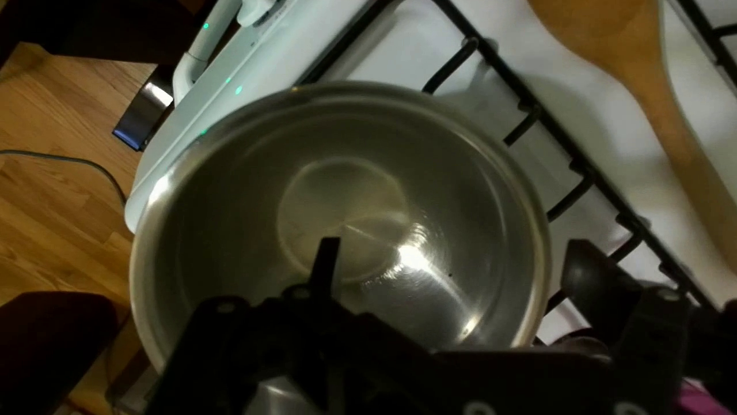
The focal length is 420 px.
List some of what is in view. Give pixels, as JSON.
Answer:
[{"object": "bowl", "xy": [345, 193]}]

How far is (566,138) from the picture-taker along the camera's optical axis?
0.286 meters

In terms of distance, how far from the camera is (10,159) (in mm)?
1176

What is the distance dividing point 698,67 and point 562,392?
29.5 centimetres

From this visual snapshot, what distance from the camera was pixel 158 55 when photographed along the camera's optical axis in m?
0.803

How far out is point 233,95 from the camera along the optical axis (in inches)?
10.83

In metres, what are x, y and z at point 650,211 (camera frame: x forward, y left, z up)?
(0.308, -0.203, -0.002)

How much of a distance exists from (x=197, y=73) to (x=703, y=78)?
411 mm

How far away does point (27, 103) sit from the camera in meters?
1.133

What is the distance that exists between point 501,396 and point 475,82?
0.241 meters

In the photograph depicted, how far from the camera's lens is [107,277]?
131.0 centimetres

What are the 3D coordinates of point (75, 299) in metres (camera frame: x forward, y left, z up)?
(1.272, 0.890, -0.272)

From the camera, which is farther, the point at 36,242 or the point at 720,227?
the point at 36,242

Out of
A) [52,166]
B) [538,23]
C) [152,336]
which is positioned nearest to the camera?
[152,336]

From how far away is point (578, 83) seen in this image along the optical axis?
0.908 feet

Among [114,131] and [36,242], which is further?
[36,242]

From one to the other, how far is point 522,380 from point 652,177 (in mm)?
276

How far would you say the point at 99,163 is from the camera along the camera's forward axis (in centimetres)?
119.6
